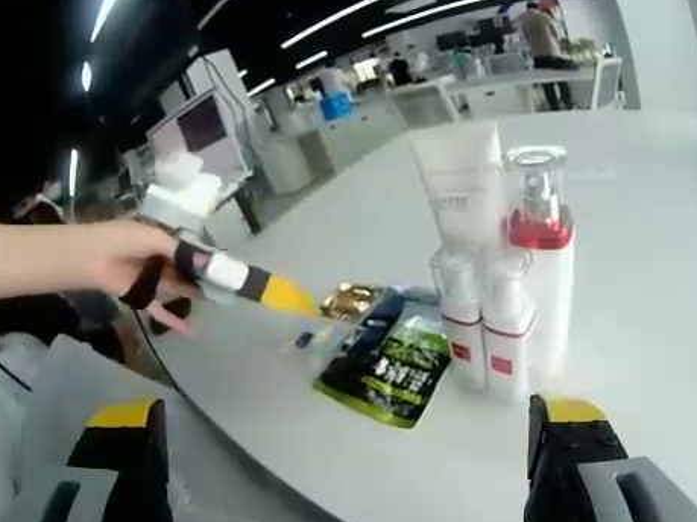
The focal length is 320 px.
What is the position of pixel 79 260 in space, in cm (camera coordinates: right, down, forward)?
(-22.0, -0.1, 19.6)

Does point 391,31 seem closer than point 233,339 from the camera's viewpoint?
No

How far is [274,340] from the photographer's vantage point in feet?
1.245

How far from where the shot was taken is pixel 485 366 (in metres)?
0.195

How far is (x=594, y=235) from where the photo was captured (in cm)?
30.9

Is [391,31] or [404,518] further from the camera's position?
[391,31]

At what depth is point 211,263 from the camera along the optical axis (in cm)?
24.6

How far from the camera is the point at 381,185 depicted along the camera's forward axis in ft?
2.390

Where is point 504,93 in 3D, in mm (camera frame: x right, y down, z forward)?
(1157, -1241, 1946)

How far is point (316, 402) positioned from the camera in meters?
0.275

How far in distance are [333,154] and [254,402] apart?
3047 millimetres

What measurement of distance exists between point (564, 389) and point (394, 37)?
4.936m

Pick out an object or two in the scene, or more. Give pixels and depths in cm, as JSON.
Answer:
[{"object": "red collar", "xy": [539, 240], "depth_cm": 15.3}, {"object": "white tube", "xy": [459, 193], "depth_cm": 18.3}, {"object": "gold sachet", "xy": [353, 299], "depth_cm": 39.4}, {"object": "green sachet", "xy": [387, 367], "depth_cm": 27.7}]

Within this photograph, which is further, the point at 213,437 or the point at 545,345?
the point at 213,437

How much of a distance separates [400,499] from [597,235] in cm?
35.6

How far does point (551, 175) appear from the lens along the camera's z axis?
0.142 metres

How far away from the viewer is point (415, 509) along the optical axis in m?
0.162

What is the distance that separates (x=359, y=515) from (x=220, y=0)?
4.168 meters
